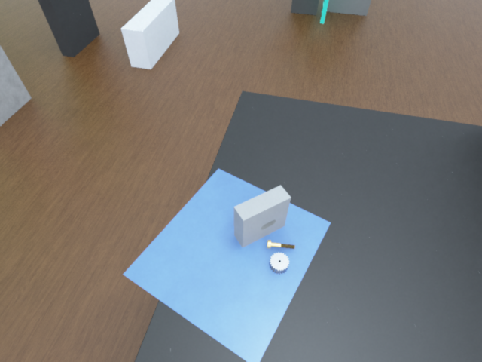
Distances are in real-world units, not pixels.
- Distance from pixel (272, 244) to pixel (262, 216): 102 millimeters
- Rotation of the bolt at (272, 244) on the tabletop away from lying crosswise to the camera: 7 deg
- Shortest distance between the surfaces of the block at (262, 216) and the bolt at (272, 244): 19 millimeters
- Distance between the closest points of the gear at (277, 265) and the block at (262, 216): 64 millimeters
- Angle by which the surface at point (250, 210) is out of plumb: 90 deg
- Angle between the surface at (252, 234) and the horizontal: 90 deg
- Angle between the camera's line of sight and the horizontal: 50 deg
